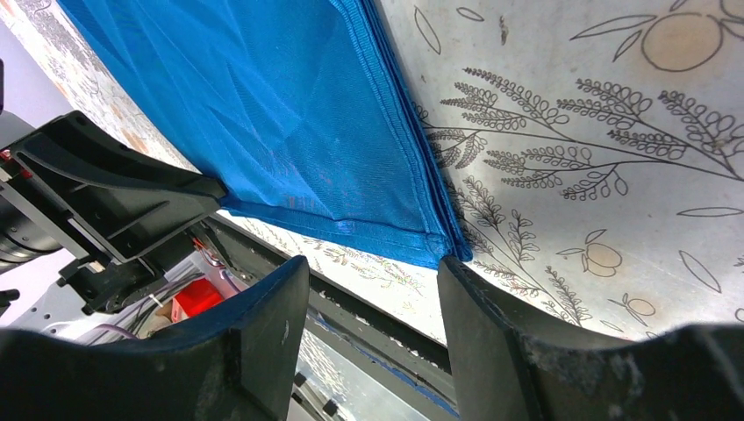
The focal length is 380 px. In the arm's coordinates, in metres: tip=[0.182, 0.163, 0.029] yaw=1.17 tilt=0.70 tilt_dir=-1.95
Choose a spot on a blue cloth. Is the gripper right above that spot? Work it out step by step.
Blue cloth: pixel (261, 81)
Going straight down, the gripper lands at: (408, 226)
Gap right in the picture: about -0.085 m
Gap up in the picture: about 0.034 m
Picture right, in the arm's axes = (cos(yaw), sin(yaw)) = (cos(1.17), sin(1.17)) = (0.390, 0.921)
Picture up, in the arm's axes = (-sin(yaw), cos(yaw)) = (-0.921, 0.390)
Move = gap right * picture right + gap up * picture up = -0.085 * (0.390, 0.921) + 0.034 * (-0.921, 0.390) = (-0.064, -0.065) m
New position = tip + move = (0.182, 0.163) + (-0.064, -0.065) = (0.118, 0.098) m
Distance to move = sqrt((-0.064)^2 + (-0.065)^2) = 0.091 m
Lined up (within 0.02 m)? 0.091 >= 0.02, so no
